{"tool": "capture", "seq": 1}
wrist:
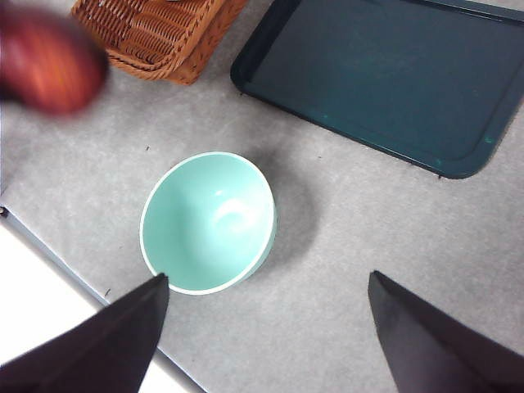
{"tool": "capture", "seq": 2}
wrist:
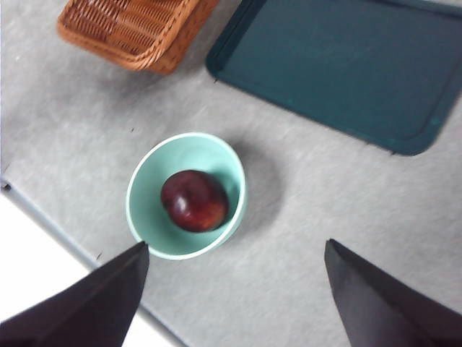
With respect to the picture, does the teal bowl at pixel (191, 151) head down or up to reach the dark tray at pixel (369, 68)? up
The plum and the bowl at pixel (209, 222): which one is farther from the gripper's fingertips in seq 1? bowl
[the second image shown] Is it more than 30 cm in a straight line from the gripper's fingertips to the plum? No.
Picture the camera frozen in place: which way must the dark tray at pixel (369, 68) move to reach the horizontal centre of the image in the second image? left
